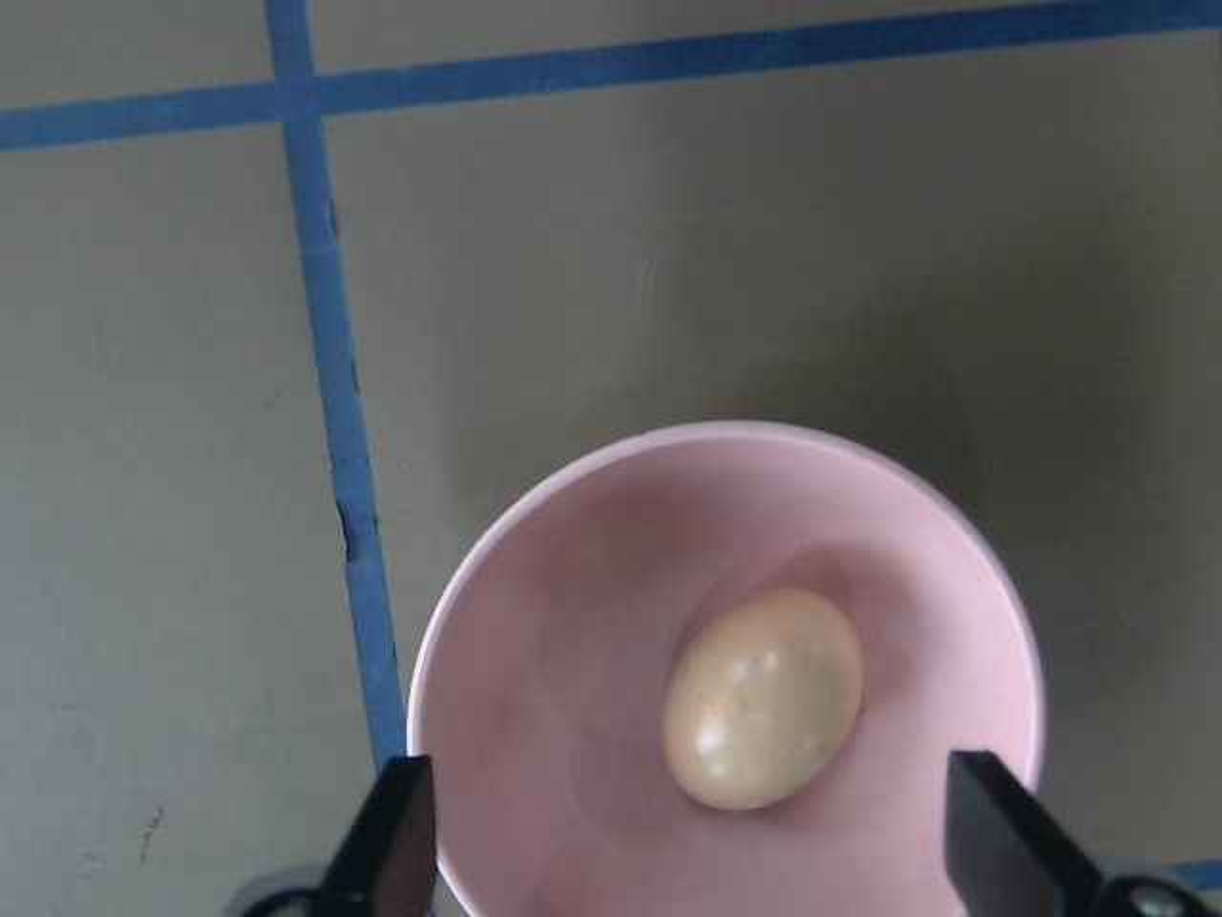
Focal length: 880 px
[request] Tell me if the egg is wider than 4 in.
[reply] No.
[request] Guess how far the egg is from the lens. Reply in plain English.
[reply] Estimated at 8 in.
